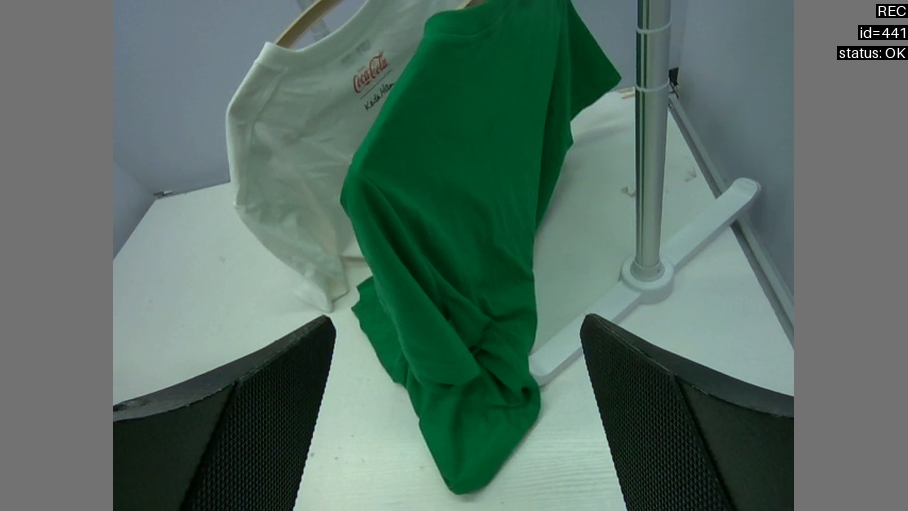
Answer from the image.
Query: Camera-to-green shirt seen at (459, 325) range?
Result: 37.8 centimeters
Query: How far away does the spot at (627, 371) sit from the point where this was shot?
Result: 11.0 centimeters
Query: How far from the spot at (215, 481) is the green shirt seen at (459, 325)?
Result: 30.3 centimeters
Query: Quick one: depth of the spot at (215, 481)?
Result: 7.8 centimeters
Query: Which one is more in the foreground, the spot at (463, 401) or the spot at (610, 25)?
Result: the spot at (463, 401)
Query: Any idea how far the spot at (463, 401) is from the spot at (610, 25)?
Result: 65.0 centimeters
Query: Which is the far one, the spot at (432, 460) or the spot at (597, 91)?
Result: the spot at (597, 91)
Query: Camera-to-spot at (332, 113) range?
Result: 52.3 centimeters
